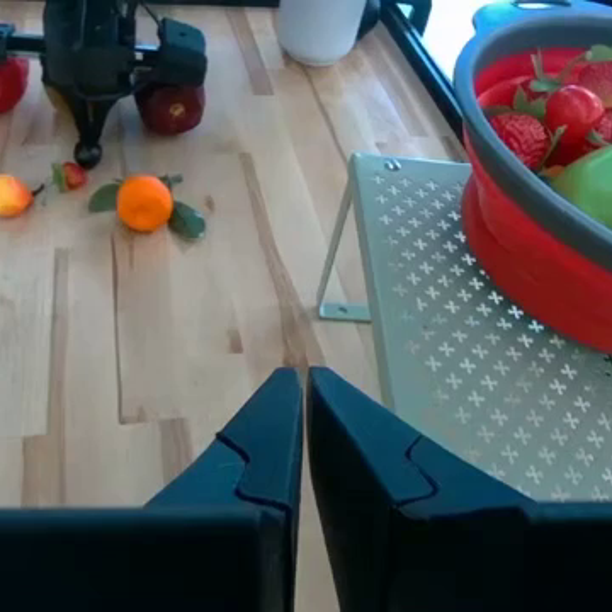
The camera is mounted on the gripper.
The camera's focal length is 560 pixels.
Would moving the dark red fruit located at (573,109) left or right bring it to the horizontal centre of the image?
Left.
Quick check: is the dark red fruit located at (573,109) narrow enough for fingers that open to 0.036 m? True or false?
True.
